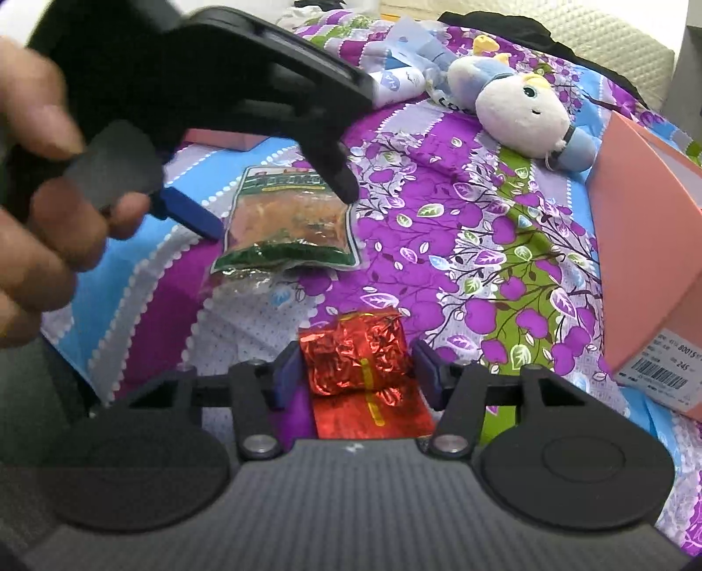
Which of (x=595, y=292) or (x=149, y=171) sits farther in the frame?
(x=595, y=292)

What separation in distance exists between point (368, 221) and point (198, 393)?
20.1 cm

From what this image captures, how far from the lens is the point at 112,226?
0.349 ft

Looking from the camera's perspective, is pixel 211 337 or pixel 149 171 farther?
pixel 211 337

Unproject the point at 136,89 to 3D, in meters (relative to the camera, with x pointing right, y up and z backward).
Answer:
(-0.082, 0.068, -0.086)

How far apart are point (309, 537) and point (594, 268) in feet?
1.01

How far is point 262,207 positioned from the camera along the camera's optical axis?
0.23m

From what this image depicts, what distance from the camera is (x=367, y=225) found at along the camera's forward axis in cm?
25.6

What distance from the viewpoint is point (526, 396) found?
71 millimetres

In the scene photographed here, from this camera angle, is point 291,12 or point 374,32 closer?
point 374,32

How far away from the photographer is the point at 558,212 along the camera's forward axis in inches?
10.99

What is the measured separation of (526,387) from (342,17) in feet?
3.38

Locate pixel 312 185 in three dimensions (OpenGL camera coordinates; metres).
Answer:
(-0.035, 0.069, -0.250)

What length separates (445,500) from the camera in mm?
41

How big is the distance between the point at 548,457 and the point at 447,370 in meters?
0.05

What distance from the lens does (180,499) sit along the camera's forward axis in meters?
0.04

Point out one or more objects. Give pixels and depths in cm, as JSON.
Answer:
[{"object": "bedspread", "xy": [482, 263], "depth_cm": 22.5}, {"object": "red foil snack packet", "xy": [360, 364], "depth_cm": 13.0}]

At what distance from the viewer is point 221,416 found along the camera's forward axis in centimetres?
13.8
